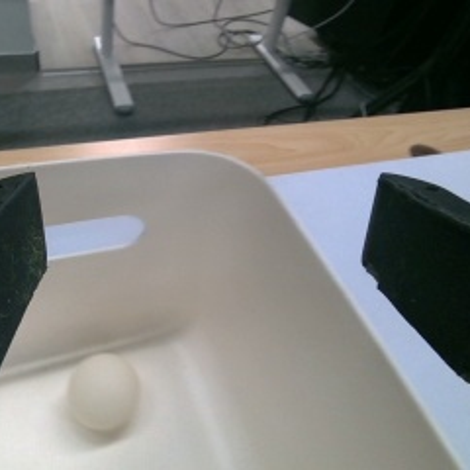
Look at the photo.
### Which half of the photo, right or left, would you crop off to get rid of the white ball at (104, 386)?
left

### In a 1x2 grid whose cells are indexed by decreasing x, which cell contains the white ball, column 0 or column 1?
column 1

